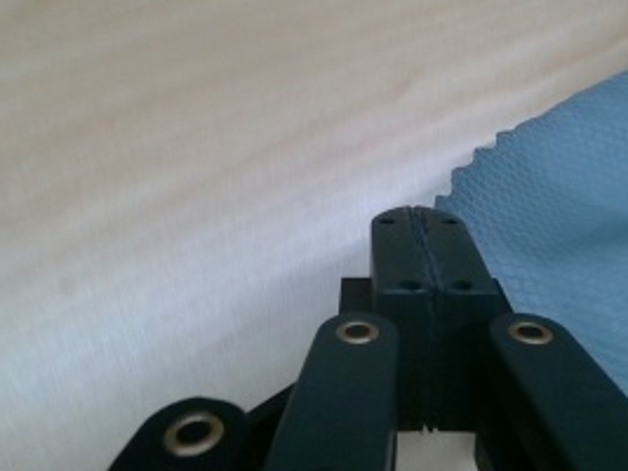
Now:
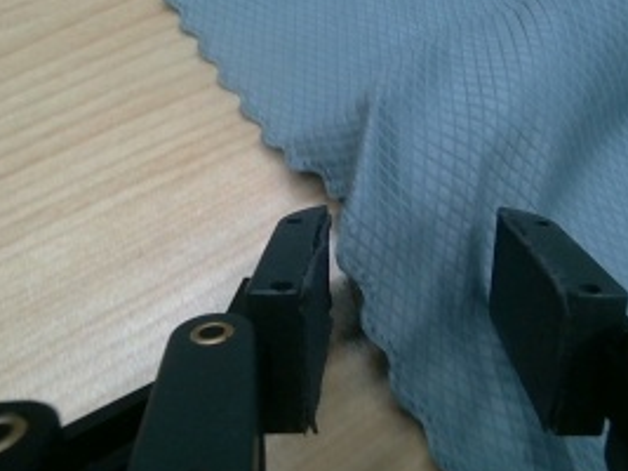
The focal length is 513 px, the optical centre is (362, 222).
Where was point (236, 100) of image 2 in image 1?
hidden
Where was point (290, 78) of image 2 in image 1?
hidden
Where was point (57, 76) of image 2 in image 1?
[229, 236]
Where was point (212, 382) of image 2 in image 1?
on the gripper
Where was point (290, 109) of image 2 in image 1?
hidden
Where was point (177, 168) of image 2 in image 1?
hidden
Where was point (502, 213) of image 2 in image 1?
on the gripper
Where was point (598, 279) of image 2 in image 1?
on the gripper
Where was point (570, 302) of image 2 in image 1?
on the gripper
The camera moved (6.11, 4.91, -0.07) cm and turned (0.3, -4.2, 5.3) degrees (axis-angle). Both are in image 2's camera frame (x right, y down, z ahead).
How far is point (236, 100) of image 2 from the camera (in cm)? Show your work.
In image 1: hidden, so can't triangulate
Estimated depth ≈ 14.1 cm
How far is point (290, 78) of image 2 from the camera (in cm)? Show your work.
In image 1: hidden, so can't triangulate
Estimated depth ≈ 14.5 cm
